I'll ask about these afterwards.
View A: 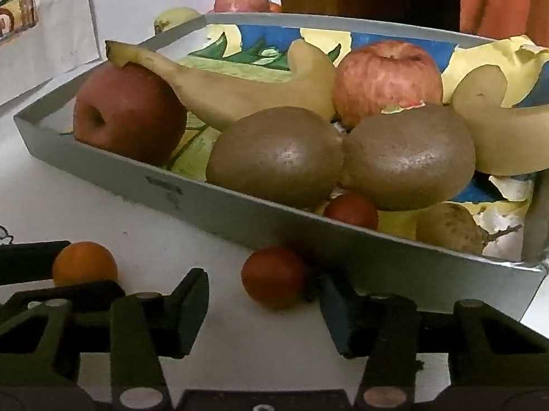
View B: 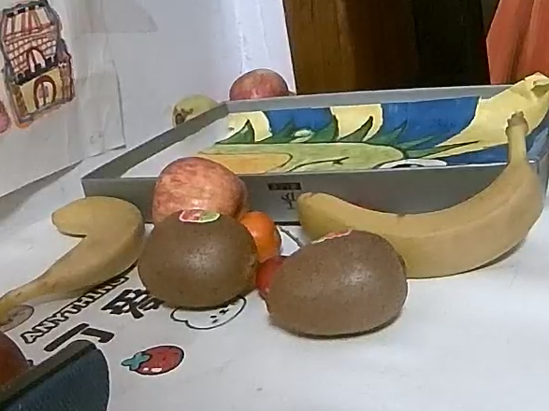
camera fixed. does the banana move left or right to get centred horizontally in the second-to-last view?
left

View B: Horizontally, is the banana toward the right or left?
right

